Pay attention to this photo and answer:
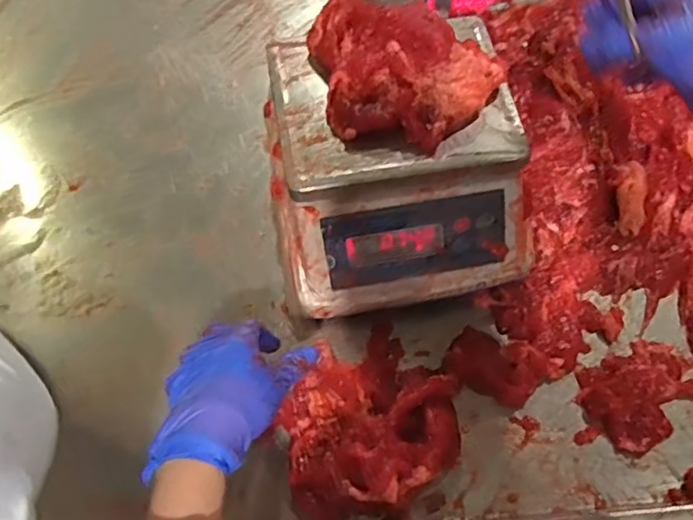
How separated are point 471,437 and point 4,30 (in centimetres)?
73.0

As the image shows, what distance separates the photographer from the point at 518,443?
550 millimetres

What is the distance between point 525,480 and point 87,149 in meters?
0.579

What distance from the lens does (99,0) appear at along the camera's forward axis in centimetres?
81.0

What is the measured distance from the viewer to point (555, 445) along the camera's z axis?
1.811 ft

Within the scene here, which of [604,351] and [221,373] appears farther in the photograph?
[604,351]

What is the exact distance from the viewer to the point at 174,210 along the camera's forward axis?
0.691 meters

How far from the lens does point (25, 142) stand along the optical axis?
0.733 meters

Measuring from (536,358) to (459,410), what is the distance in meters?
0.086

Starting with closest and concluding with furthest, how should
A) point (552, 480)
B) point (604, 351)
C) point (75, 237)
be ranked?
point (552, 480) → point (604, 351) → point (75, 237)

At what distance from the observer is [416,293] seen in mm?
580

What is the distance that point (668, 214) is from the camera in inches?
25.08

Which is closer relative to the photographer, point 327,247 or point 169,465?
point 169,465

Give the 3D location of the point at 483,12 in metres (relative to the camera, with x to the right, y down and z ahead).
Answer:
(0.163, -0.294, 0.723)

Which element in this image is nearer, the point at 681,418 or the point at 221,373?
the point at 221,373

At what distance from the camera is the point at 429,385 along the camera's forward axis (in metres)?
0.543

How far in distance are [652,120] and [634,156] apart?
1.62 inches

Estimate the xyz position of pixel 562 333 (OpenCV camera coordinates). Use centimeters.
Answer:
(20.9, 7.1, 58.4)

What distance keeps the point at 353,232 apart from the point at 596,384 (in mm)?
266

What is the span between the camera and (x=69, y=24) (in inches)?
31.46

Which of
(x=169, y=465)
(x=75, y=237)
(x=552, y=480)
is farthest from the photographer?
(x=75, y=237)

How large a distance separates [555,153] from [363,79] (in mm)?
258

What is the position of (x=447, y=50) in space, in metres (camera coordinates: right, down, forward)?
(0.085, -0.176, 0.513)
